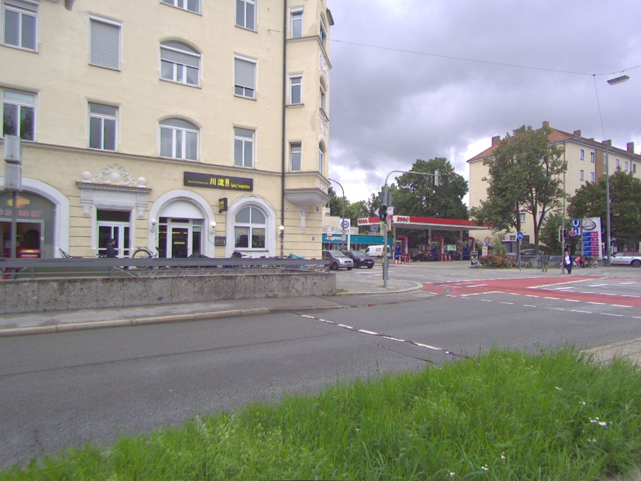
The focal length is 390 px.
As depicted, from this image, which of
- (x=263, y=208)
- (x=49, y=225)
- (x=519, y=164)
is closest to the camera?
(x=49, y=225)

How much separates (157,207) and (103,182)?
8.01 ft

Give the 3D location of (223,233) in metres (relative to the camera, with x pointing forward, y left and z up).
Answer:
(19.54, 4.88, 0.36)

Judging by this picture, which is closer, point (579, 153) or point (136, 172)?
point (136, 172)

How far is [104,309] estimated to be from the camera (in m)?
8.91

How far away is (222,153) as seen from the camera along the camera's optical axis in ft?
64.2

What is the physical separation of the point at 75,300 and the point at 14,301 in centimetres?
115

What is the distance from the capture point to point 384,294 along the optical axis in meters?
13.0

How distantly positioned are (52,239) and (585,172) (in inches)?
2606

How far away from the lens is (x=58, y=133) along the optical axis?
15791 millimetres

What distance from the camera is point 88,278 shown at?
30.0 feet

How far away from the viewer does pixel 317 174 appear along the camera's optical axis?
71.1 feet

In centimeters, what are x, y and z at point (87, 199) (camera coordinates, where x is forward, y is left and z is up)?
(1631, 987, 165)

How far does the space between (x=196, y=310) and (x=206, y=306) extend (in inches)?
25.0

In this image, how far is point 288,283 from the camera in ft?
39.7

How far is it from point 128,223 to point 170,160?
3.37m

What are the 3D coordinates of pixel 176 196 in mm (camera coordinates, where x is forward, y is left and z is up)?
(18447, 6815, 1993)

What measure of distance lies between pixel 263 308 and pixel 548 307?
24.7 feet

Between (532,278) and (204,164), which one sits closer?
(204,164)

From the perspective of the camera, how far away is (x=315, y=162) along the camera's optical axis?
2147 centimetres

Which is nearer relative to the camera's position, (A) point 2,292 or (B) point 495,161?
(A) point 2,292

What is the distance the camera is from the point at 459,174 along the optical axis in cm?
7645

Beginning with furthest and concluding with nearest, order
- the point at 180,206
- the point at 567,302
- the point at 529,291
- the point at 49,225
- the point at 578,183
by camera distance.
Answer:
1. the point at 578,183
2. the point at 180,206
3. the point at 49,225
4. the point at 529,291
5. the point at 567,302
